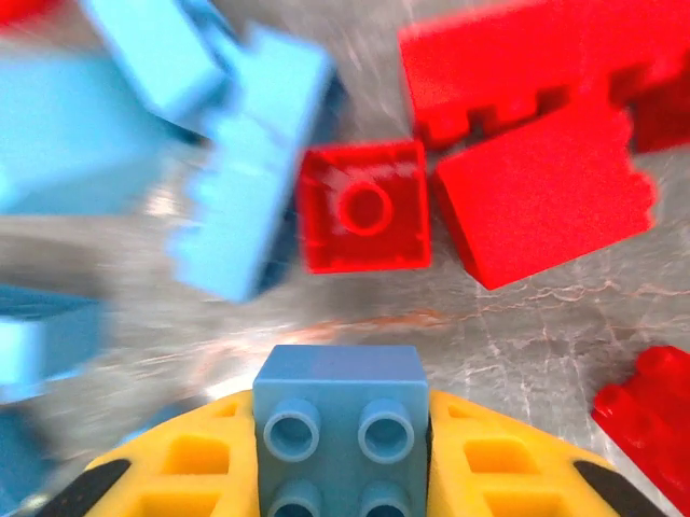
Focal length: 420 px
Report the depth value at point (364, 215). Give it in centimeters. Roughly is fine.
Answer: 11 centimeters
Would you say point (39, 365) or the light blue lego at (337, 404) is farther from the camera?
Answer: point (39, 365)
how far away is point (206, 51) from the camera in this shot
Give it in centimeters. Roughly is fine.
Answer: 10 centimeters
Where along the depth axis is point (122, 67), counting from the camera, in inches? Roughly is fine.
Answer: 5 inches
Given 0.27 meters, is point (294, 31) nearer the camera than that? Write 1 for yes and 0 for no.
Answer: 1
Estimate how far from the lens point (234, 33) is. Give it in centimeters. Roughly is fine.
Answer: 13 centimeters
